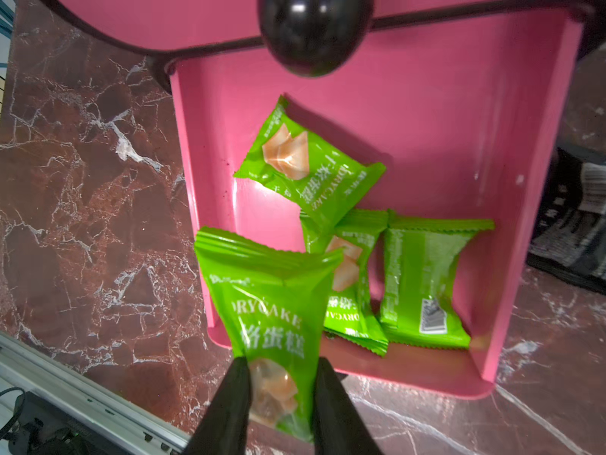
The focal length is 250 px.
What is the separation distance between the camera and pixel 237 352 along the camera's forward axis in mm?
89

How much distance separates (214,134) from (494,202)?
6.34 inches

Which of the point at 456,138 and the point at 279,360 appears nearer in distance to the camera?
the point at 279,360

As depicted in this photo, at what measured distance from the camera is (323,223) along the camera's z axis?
0.15 m

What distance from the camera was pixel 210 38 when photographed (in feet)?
0.33

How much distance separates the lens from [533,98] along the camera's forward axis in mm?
114

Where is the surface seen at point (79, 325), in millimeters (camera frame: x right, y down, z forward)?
(-263, 107, 276)

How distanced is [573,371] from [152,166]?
1.229 ft

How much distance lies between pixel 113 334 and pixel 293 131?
290mm

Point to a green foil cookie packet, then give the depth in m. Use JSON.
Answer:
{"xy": [267, 299], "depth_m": 0.081}

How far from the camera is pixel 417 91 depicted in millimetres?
139

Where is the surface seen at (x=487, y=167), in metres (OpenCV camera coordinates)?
(0.093, -0.028, 0.139)

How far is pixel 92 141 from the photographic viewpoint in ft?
0.89

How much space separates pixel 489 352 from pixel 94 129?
39.7 centimetres

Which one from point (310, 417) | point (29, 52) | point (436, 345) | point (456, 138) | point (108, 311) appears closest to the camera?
point (310, 417)

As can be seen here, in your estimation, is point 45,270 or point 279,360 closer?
point 279,360

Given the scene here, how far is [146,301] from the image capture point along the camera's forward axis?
257mm

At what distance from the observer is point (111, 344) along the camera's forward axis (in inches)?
10.50
